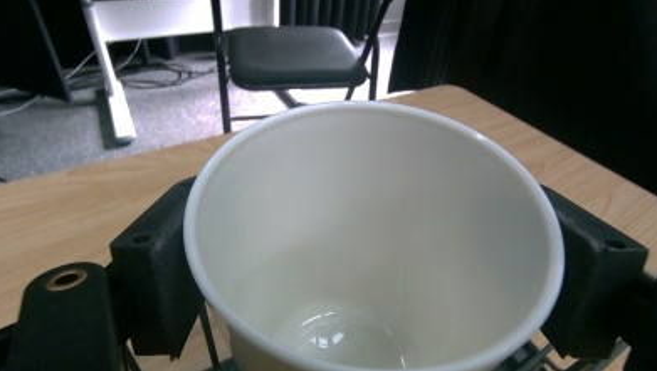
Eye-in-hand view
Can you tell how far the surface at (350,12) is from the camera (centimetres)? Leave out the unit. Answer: 212.2
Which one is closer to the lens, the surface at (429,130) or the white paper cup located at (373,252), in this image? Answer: surface at (429,130)
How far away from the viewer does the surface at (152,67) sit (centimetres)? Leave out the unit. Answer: 185.0
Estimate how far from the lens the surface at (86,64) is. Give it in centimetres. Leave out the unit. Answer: 176.9
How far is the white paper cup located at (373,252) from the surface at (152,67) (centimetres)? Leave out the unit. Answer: 206.4
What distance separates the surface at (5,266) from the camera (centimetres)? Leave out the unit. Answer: 23.6
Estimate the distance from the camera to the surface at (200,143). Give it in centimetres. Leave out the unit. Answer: 36.0
